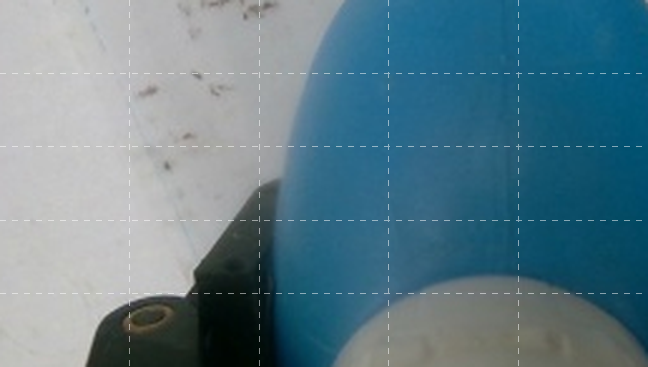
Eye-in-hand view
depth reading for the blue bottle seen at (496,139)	2.8in.
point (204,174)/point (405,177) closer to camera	Point (405,177).
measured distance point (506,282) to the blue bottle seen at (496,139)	0.7in.
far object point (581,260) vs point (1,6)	Point (1,6).
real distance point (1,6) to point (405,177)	9.1in.
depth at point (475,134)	2.8in.
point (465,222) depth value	2.7in.
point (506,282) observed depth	2.6in.
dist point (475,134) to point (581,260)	0.9in.
